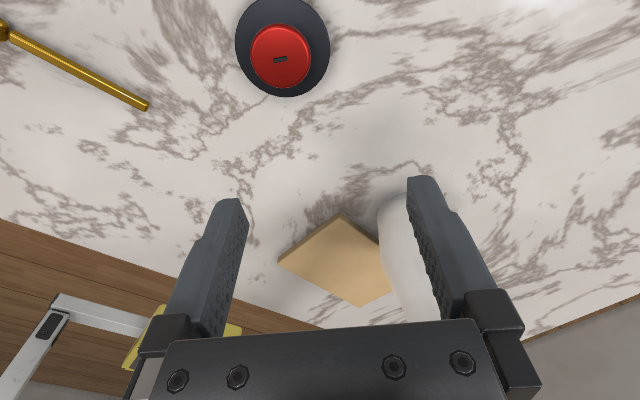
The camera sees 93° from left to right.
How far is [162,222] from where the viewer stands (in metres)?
0.505

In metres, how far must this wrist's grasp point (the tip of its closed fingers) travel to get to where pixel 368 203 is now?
0.353

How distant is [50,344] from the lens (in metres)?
0.507

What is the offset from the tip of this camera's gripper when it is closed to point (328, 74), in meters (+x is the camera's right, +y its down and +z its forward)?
(0.008, -0.143, 0.217)

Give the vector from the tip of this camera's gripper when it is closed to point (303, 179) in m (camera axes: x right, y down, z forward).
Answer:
(-0.025, -0.031, 0.315)

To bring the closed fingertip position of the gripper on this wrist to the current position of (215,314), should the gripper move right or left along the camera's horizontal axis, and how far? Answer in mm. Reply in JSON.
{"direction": "left", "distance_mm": 34}

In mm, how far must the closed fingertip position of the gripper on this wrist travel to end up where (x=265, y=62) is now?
227

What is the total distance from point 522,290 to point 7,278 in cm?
309.2

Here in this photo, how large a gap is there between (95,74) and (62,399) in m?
4.874

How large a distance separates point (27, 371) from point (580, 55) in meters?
0.855

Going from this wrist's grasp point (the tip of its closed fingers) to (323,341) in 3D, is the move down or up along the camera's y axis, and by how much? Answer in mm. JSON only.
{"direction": "down", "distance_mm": 29}

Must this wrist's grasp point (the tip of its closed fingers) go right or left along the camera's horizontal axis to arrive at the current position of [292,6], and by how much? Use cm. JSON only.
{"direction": "left", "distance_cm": 2.8}

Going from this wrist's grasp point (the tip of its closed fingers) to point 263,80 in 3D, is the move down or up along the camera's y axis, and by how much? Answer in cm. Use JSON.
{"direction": "up", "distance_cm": 12.4}

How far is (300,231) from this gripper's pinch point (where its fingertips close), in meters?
0.392

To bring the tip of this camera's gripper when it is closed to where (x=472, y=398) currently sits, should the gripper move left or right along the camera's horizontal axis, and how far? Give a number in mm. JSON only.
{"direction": "right", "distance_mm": 25}

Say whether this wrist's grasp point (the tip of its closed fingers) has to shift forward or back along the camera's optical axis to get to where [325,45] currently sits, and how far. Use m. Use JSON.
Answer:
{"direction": "forward", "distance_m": 0.186}

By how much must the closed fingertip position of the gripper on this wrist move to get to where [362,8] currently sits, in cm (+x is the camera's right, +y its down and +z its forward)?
(4.1, -19.2, 17.5)

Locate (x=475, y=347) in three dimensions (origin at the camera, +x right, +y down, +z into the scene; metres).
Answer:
(0.031, 0.029, 0.060)

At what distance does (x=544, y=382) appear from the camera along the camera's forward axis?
2582mm

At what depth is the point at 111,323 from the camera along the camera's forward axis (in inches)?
22.56
